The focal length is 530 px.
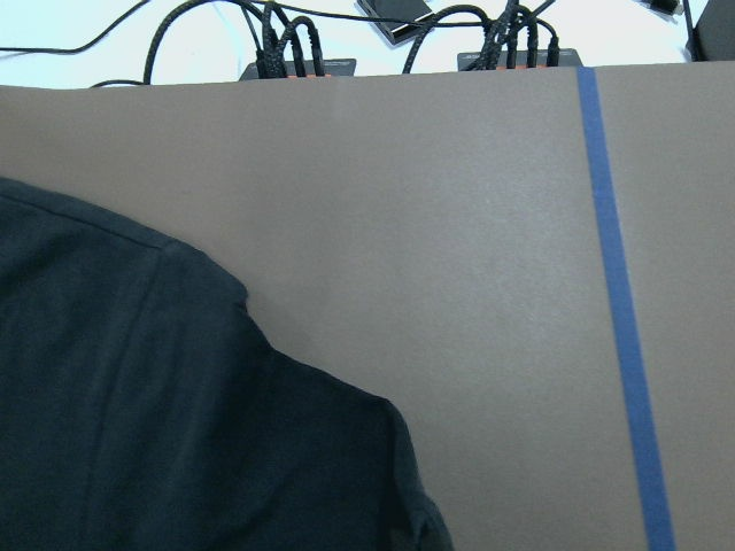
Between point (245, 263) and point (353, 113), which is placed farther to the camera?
point (353, 113)

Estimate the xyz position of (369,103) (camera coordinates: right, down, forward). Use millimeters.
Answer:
(0, -96, 301)

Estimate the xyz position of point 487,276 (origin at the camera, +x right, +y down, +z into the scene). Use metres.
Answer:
(0.055, 0.001, 0.248)

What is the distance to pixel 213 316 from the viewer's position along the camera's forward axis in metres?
0.250

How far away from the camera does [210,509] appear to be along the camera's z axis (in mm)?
214

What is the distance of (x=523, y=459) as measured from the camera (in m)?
0.212

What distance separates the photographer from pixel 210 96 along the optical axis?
316 mm

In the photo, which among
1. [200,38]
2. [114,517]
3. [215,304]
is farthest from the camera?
[200,38]

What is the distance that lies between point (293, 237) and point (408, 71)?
0.164 m

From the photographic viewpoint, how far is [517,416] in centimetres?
21.9

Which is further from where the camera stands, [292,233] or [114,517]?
[292,233]

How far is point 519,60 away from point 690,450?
0.971 ft

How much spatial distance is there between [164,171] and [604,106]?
9.53 inches

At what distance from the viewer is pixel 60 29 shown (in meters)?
0.525

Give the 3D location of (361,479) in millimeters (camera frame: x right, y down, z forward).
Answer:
(-3, 83, 214)

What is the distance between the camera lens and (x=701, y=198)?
10.02 inches

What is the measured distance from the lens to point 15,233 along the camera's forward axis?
0.280 meters

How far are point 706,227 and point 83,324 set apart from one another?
11.80 inches

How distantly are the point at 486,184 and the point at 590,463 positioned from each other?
0.452ft

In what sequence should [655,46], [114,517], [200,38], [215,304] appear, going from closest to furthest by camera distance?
[114,517] → [215,304] → [655,46] → [200,38]

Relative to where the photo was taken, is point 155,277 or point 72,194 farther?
point 72,194

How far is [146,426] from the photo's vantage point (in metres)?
0.231

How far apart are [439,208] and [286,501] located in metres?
0.152
